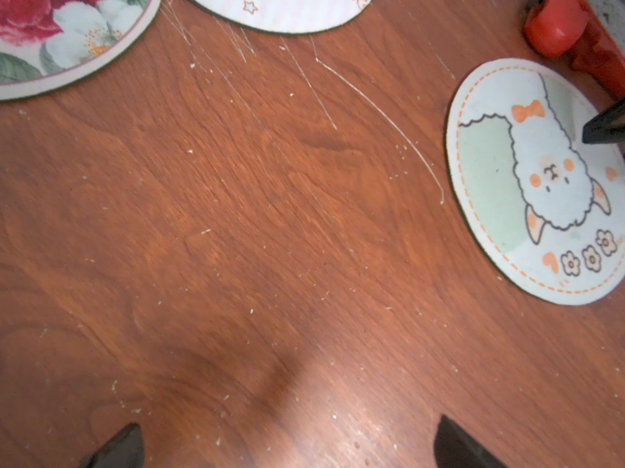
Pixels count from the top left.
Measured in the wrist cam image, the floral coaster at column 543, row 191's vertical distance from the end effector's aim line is 34 mm up.
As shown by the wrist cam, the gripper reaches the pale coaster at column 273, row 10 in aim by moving up.
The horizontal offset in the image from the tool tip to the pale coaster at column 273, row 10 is 11 mm left.
